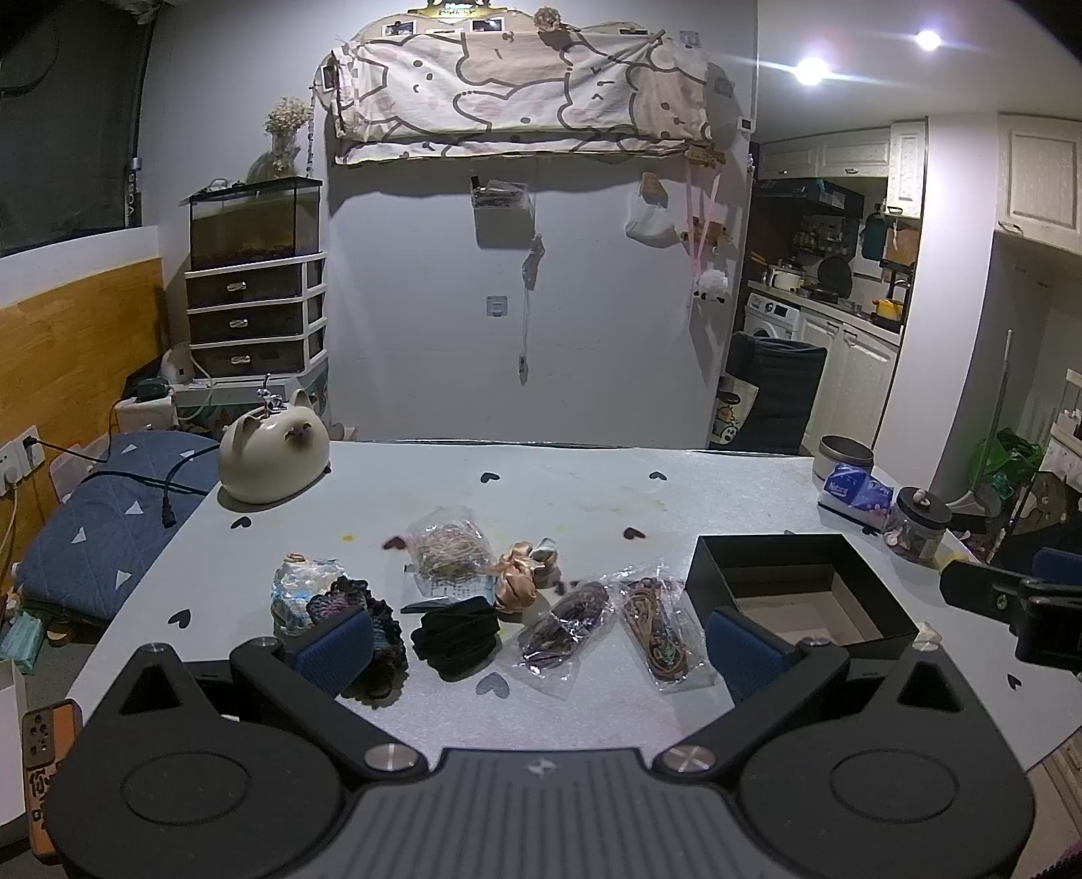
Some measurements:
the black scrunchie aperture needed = 0.08 meters
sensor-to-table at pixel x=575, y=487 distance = 0.73 meters
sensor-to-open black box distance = 0.54 meters
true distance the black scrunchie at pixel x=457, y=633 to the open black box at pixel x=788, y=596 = 0.38 meters
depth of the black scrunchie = 0.43 meters
